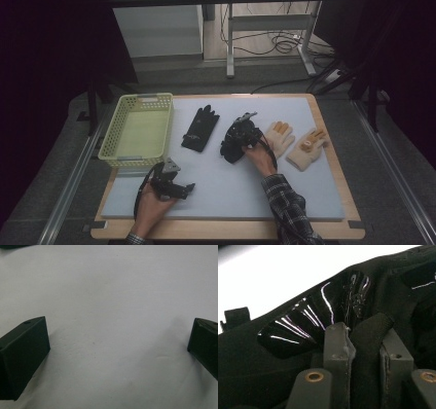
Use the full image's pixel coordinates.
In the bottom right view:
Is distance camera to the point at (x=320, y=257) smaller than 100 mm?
No.
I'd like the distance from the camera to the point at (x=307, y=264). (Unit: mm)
About 137 mm.
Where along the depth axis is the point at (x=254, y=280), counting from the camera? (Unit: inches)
5.3 in or so.
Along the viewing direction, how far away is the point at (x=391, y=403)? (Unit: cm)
About 7.6 cm from the camera.
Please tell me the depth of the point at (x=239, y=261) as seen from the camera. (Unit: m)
Depth: 0.139 m.
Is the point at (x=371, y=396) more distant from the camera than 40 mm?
Yes.
